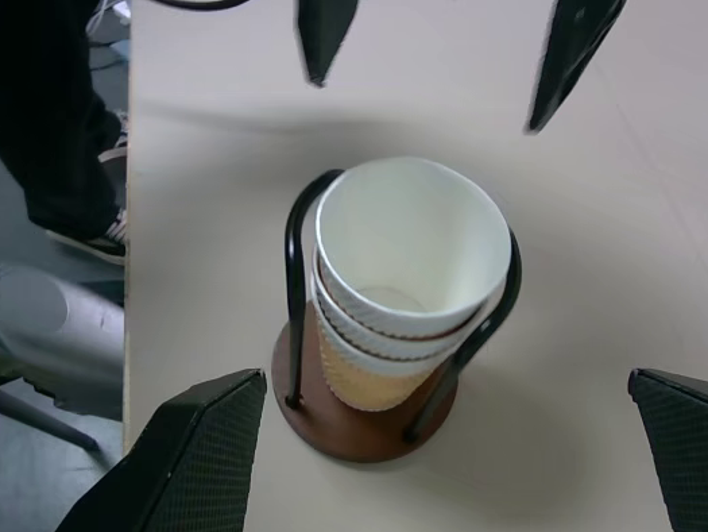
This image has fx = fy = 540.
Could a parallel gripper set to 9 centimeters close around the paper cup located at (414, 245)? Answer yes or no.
Yes
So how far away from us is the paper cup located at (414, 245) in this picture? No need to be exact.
22 centimeters
